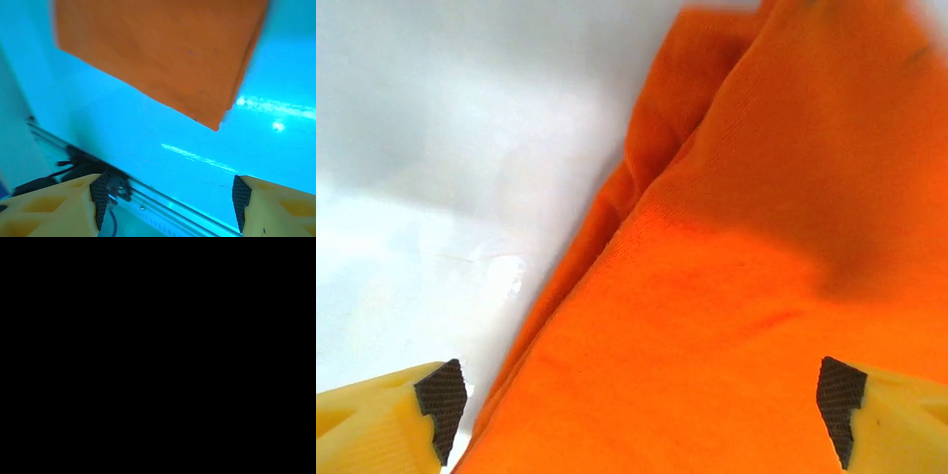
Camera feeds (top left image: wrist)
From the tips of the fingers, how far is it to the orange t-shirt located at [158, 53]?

Around 14.0 centimeters, I'd say.

